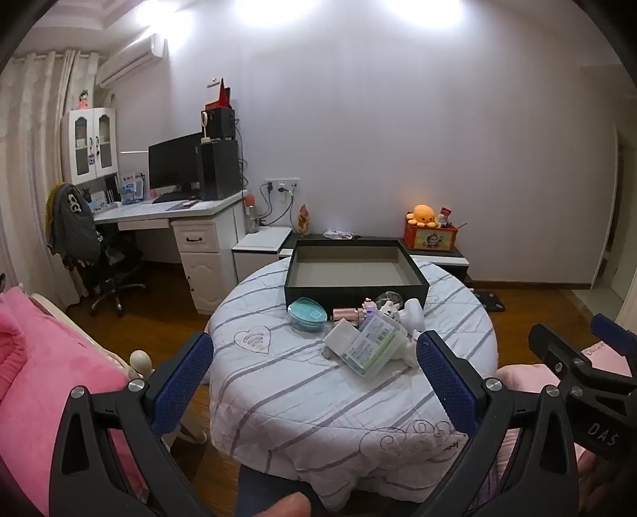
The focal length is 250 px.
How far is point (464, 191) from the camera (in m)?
1.46
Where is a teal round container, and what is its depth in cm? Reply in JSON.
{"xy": [305, 315], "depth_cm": 41.4}
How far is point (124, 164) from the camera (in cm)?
171.1
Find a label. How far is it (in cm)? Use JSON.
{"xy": [368, 346], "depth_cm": 32.0}
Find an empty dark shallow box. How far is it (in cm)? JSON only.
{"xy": [354, 270], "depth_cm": 60.7}
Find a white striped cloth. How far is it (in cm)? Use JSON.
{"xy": [302, 398], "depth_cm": 29.1}
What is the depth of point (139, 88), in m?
1.37
